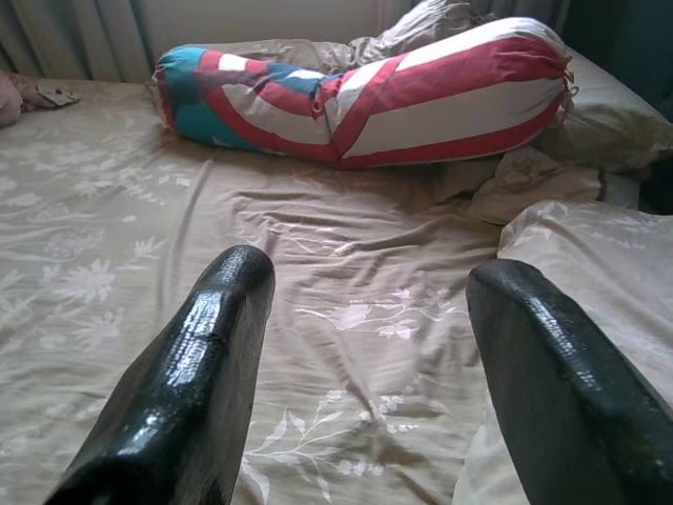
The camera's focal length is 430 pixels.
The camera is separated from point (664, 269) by 51 centimetres.
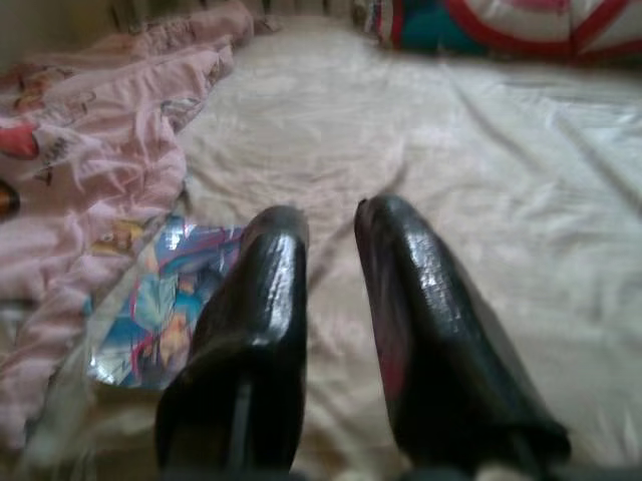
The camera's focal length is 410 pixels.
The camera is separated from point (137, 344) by 34 centimetres.
